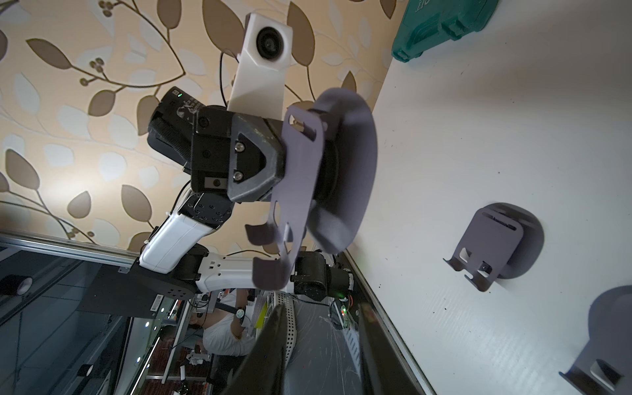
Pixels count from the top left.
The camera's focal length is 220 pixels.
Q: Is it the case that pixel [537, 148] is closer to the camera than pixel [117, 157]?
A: yes
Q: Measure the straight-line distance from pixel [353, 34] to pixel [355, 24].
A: 0.03 m
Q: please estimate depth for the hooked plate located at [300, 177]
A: 0.11 m
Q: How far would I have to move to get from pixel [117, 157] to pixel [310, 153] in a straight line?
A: 0.82 m
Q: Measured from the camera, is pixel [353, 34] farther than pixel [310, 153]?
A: yes
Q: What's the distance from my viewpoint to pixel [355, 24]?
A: 0.69 m
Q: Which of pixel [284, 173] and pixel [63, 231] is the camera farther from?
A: pixel [63, 231]
